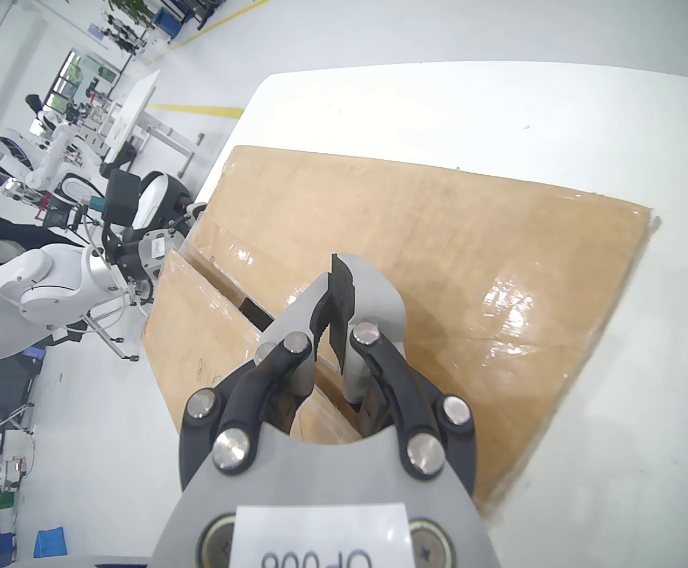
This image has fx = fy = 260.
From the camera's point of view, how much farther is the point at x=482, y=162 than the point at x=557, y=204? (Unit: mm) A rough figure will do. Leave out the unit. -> 182
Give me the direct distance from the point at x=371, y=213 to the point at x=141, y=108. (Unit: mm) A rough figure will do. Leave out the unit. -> 2113
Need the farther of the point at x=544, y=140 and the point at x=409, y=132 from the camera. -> point at x=409, y=132
